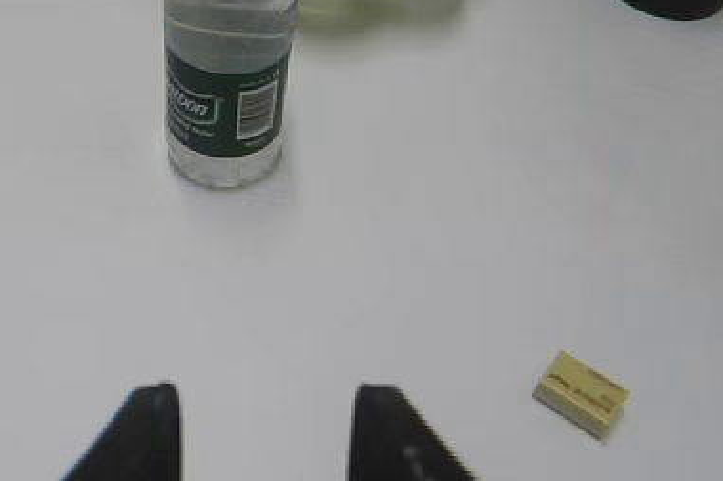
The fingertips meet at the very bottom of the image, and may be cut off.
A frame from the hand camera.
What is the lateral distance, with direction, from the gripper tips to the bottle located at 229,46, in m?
Left by 0.010 meters.
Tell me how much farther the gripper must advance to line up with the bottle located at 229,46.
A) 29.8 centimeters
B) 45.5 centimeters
A
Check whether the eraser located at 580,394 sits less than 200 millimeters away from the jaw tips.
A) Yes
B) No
B
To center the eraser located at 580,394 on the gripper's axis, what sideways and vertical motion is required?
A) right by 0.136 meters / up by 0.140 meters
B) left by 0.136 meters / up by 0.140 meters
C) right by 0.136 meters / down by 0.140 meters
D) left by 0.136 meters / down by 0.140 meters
C
